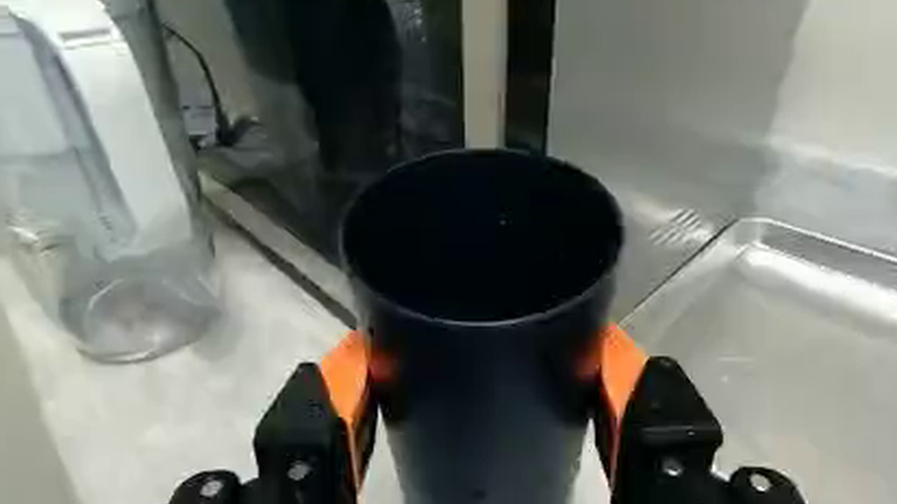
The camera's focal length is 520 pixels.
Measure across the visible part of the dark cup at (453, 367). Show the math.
True span ≈ 6.0 cm
Endpoints: (370, 353), (591, 392)
Span in the image = √((591 − 370)² + (392 − 353)²) = 224 px
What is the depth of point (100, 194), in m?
0.307
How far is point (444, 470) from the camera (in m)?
0.153
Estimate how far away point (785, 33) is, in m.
0.417
